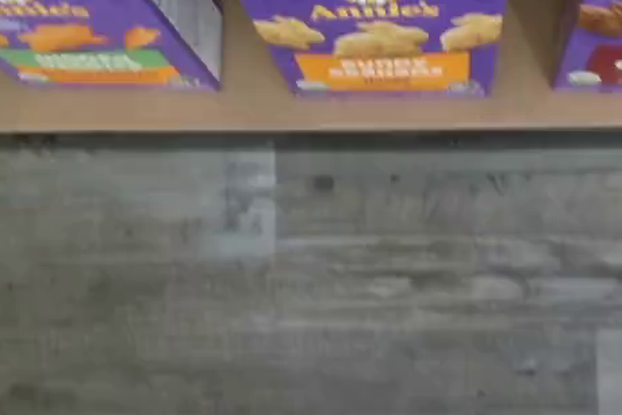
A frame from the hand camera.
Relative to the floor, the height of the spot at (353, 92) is 3in.
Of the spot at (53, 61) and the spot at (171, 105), the spot at (53, 61) is higher.
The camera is 25in above the floor.
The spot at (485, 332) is 0in above the floor.
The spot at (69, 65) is 5in above the floor.
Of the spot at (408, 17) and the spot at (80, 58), the spot at (408, 17) is higher.
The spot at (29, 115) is 3in above the floor.
